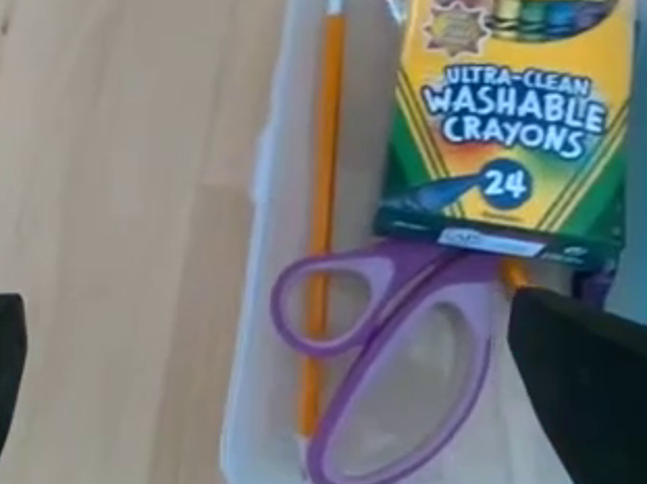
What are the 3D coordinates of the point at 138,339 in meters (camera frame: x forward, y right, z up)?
(0.248, -0.070, -0.037)

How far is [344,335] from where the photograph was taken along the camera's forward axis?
230 mm

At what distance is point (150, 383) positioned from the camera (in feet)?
0.807

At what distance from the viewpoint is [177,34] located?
0.269m

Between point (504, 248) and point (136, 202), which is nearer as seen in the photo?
point (504, 248)

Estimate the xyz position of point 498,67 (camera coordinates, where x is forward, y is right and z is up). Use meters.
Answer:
(0.224, 0.054, 0.056)

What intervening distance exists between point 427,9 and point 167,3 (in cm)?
10.9

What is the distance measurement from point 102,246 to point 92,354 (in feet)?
0.136

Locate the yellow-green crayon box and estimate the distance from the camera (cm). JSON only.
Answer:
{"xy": [506, 94], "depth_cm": 22.1}

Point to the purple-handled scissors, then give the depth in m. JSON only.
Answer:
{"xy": [387, 358], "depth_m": 0.231}

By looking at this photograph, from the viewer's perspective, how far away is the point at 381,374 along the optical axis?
0.243m

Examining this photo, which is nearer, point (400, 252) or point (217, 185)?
point (400, 252)

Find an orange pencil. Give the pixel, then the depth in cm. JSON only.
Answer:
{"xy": [325, 190], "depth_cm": 25.4}

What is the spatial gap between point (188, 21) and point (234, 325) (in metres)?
0.125

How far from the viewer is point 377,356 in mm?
230

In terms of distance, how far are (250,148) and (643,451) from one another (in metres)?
0.196

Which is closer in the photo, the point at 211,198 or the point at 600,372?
the point at 600,372

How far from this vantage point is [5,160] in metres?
0.257

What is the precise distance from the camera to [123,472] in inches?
9.47

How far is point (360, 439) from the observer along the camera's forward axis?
24.0 centimetres
